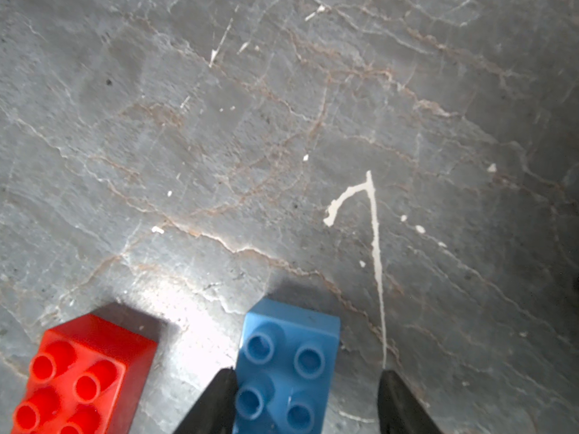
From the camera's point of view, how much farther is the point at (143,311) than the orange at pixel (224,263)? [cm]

Orange not visible

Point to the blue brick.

(289,339)

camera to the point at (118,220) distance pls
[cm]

12.5 centimeters

